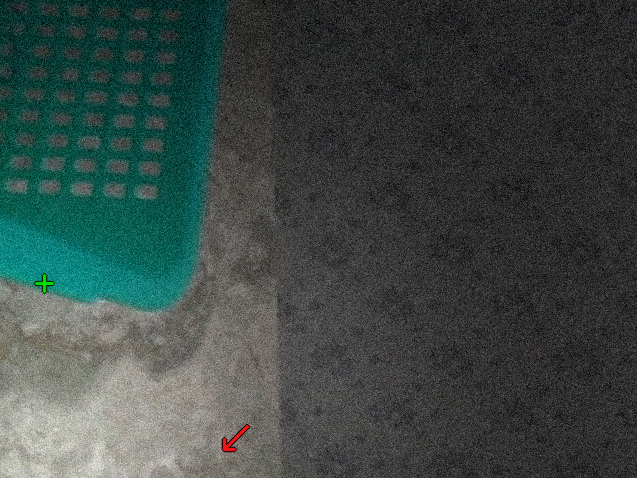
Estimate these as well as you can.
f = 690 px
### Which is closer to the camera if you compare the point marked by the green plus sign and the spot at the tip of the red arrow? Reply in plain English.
That's the point marked by the green plus sign.

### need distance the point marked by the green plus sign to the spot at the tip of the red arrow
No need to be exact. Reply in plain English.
The distance is about 0.37 meters.

